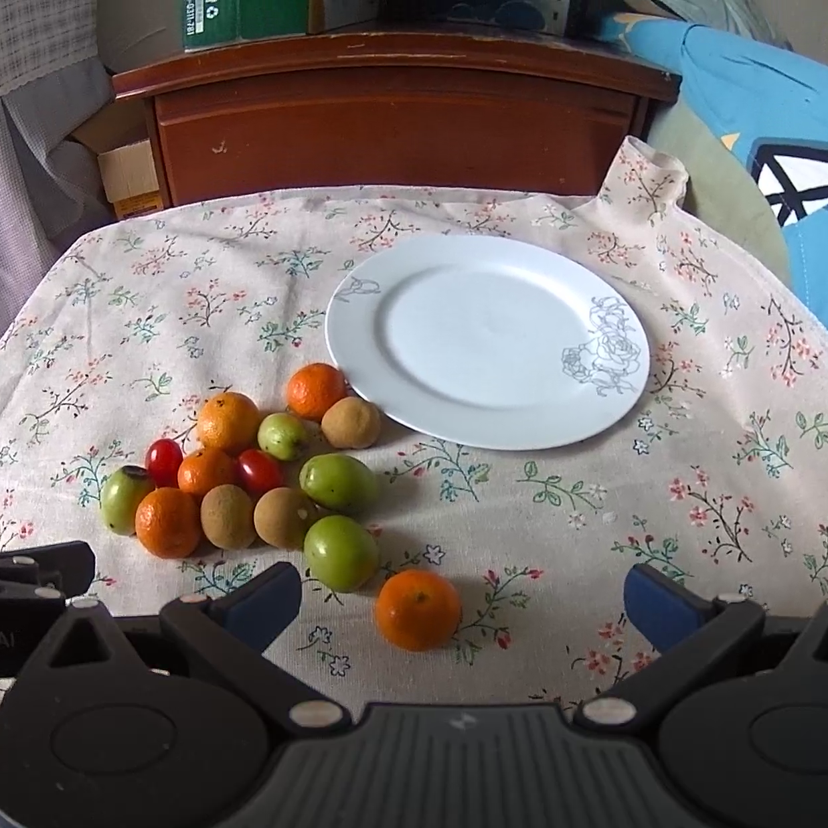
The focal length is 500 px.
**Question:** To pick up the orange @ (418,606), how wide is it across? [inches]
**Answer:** ~1.3 inches

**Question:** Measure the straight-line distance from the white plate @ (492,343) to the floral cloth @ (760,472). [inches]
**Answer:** ~7.3 inches

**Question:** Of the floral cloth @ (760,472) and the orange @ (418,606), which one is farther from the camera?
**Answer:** the floral cloth

